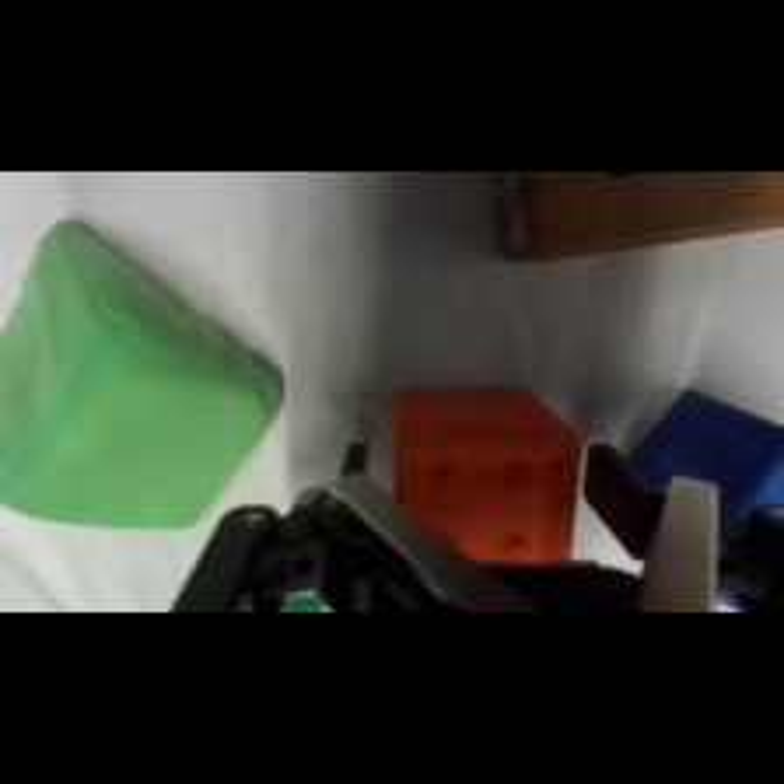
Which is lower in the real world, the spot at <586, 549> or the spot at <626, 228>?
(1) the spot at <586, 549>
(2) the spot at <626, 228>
1
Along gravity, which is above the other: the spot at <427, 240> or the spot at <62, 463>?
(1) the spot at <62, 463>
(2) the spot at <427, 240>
1
